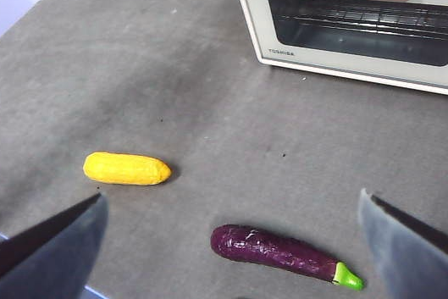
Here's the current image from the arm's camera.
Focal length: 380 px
**In the camera image, which one lacks the other on its left side: the corn or the eggplant?**
The corn.

**Which way in the image should the eggplant be dragged so it ends up nearer the corn, left or right?**
Left.

